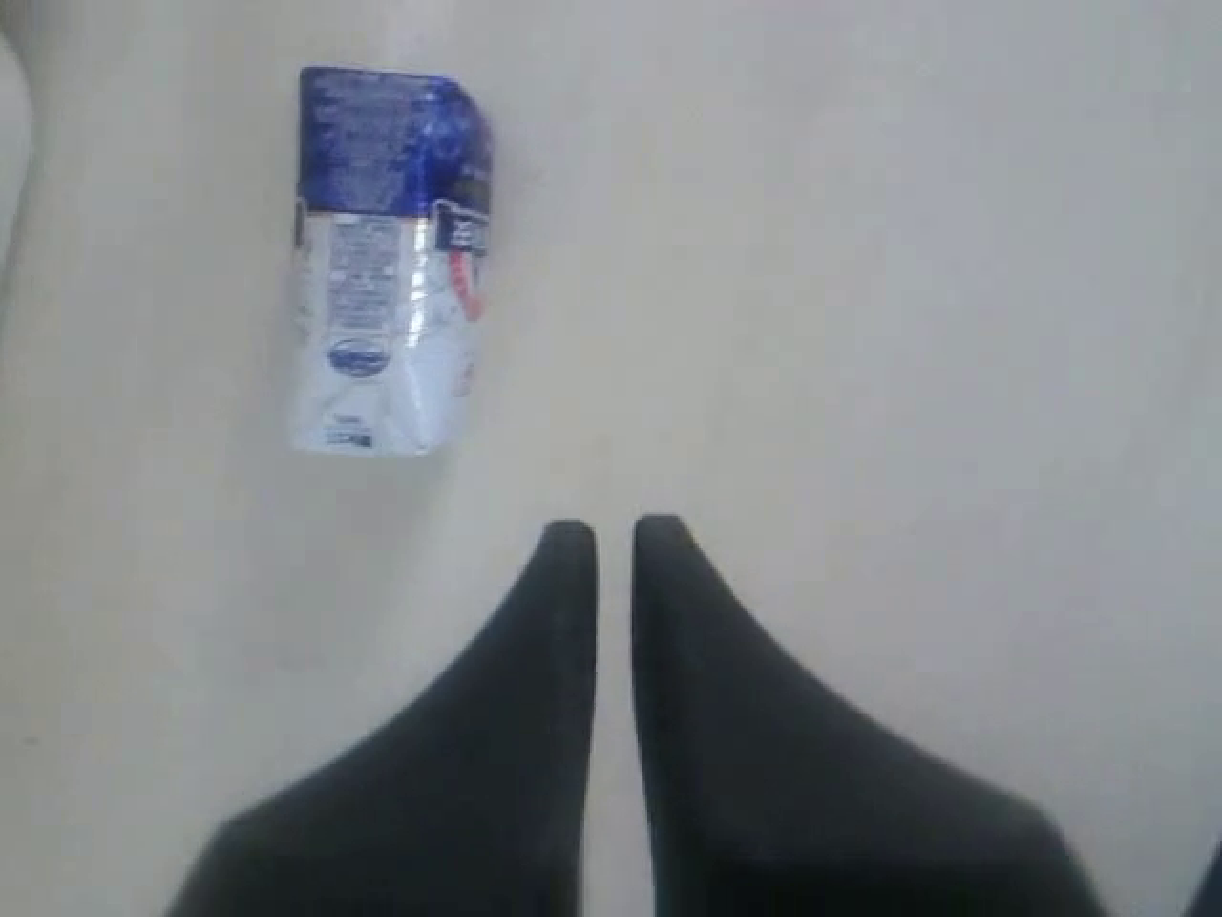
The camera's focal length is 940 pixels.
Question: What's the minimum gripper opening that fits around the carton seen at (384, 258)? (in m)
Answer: 0.050 m

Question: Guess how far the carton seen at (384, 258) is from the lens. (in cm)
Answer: Close to 24.9 cm.

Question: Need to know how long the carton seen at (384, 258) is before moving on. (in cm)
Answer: Around 9.9 cm, longest side.

